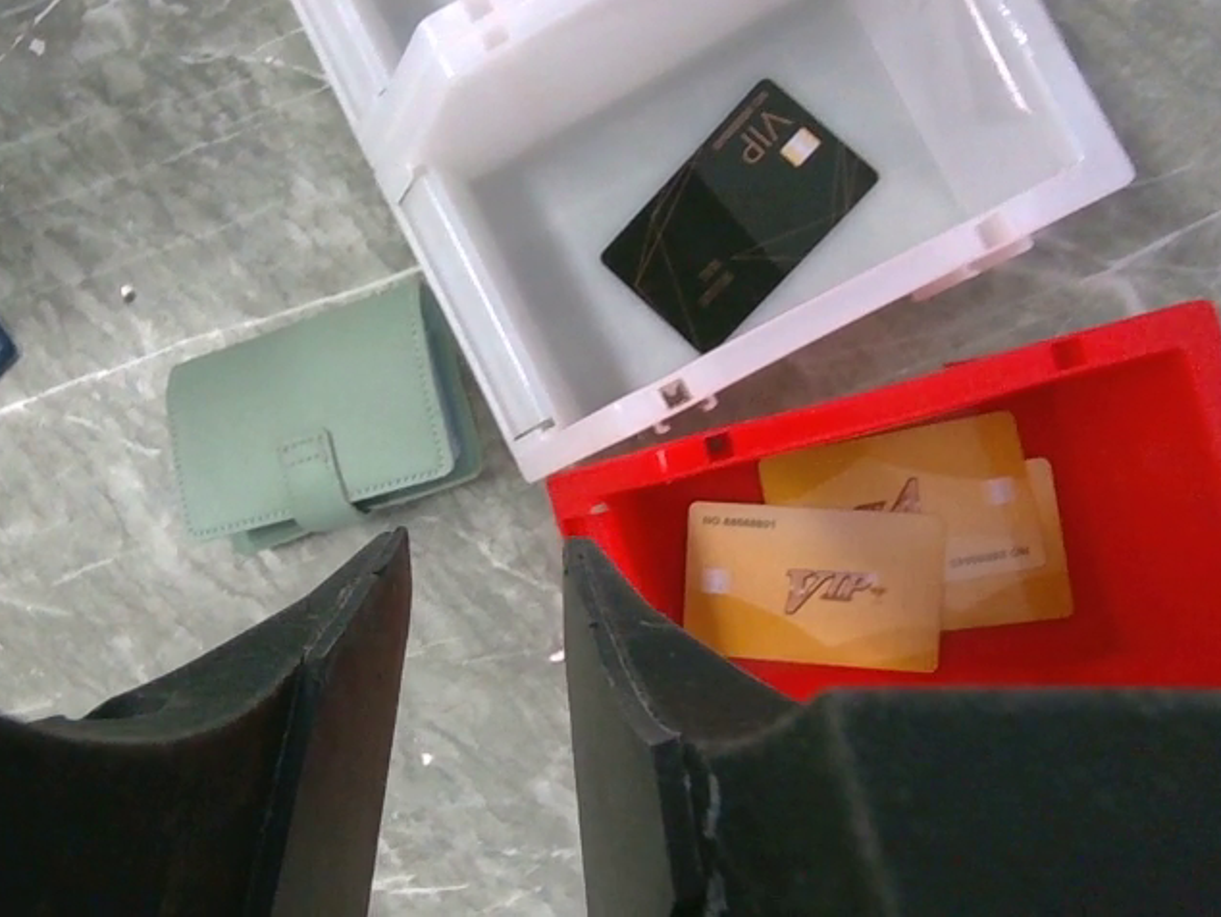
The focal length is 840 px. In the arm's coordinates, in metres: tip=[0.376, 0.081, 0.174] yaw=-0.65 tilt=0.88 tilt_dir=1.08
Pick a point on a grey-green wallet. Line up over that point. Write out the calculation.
Grey-green wallet: at (320, 415)
Spot straight below the gripper: (569, 507)
Gap right in the picture ≈ -0.091 m
Gap up in the picture ≈ 0.030 m
Picture right, in the arm's axes = (cos(yaw), sin(yaw)) = (cos(-0.65), sin(-0.65)) = (0.796, -0.605)
Picture up, in the arm's axes = (-sin(yaw), cos(yaw)) = (0.605, 0.796)
Move = gap right * picture right + gap up * picture up = -0.091 * (0.796, -0.605) + 0.030 * (0.605, 0.796) = (-0.054, 0.079) m
Target = tip + move = (0.376, 0.081) + (-0.054, 0.079) = (0.322, 0.160) m
Distance to move = sqrt((-0.054)^2 + 0.079^2) = 0.096 m
Lined up to begin with (within 0.02 m)? 0.096 >= 0.02, so no
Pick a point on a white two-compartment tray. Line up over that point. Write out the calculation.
White two-compartment tray: at (536, 99)
Spot straight below the gripper: (569, 507)
Gap right in the picture ≈ -0.011 m
Gap up in the picture ≈ 0.131 m
Picture right, in the arm's axes = (cos(yaw), sin(yaw)) = (cos(-0.65), sin(-0.65)) = (0.796, -0.605)
Picture up, in the arm's axes = (-sin(yaw), cos(yaw)) = (0.605, 0.796)
Move = gap right * picture right + gap up * picture up = -0.011 * (0.796, -0.605) + 0.131 * (0.605, 0.796) = (0.070, 0.111) m
Target = tip + move = (0.376, 0.081) + (0.070, 0.111) = (0.446, 0.192) m
Distance to move = sqrt(0.070^2 + 0.111^2) = 0.131 m
Lined up to begin with (within 0.02 m)? 0.131 >= 0.02, so no
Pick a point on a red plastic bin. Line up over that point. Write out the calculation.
Red plastic bin: at (1119, 395)
Spot straight below the gripper: (569, 507)
Gap right in the picture ≈ 0.159 m
Gap up in the picture ≈ 0.034 m
Picture right, in the arm's axes = (cos(yaw), sin(yaw)) = (cos(-0.65), sin(-0.65)) = (0.796, -0.605)
Picture up, in the arm's axes = (-sin(yaw), cos(yaw)) = (0.605, 0.796)
Move = gap right * picture right + gap up * picture up = 0.159 * (0.796, -0.605) + 0.034 * (0.605, 0.796) = (0.147, -0.069) m
Target = tip + move = (0.376, 0.081) + (0.147, -0.069) = (0.523, 0.012) m
Distance to move = sqrt(0.147^2 + (-0.069)^2) = 0.162 m
Lined up to begin with (within 0.02 m)? 0.162 >= 0.02, so no
